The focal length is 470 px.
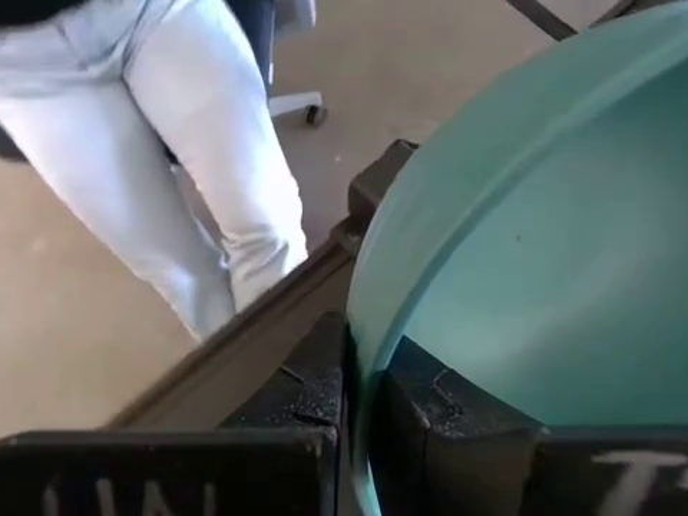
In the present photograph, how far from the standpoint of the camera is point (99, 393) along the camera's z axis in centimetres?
94.5

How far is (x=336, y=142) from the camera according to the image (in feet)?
3.958

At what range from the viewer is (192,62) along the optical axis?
61.5 cm

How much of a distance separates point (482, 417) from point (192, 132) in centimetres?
64.9

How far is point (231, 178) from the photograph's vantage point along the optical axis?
2.168 ft

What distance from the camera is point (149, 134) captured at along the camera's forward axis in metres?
0.659

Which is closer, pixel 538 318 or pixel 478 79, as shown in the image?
pixel 538 318

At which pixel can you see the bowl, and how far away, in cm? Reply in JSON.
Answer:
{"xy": [516, 301], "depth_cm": 13.3}

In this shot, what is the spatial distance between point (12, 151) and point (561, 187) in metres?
0.798

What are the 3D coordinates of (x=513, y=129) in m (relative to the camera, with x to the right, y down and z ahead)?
(0.027, -0.020, 0.076)

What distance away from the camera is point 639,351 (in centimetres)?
14.3

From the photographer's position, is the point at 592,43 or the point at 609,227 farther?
the point at 609,227

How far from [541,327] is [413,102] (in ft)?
3.933

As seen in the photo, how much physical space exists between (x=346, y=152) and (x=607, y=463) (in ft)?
3.916

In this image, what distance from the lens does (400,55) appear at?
130.7cm

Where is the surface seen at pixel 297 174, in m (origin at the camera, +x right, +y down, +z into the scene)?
(-0.119, -0.210, 1.172)

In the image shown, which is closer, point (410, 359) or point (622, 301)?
point (410, 359)

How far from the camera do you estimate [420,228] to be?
8.2 centimetres
